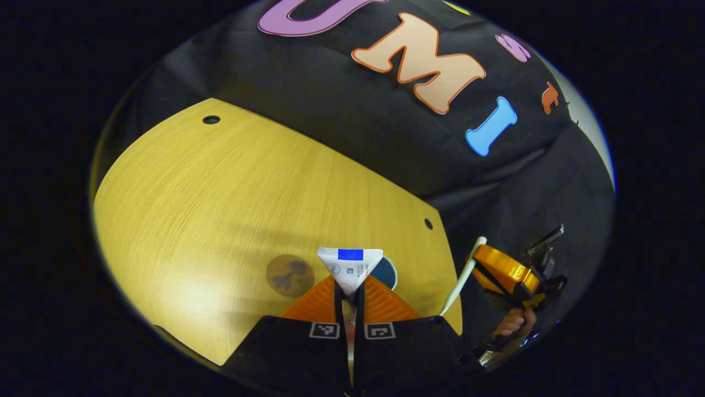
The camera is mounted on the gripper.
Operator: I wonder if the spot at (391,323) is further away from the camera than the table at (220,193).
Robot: No
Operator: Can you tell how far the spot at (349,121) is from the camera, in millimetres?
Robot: 481 millimetres
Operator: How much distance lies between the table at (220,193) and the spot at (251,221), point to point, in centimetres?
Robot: 9.2 centimetres
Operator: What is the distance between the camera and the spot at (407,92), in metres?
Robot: 0.385 metres
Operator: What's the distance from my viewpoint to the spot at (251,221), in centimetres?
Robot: 28.4 centimetres
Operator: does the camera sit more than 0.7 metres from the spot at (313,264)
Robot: No
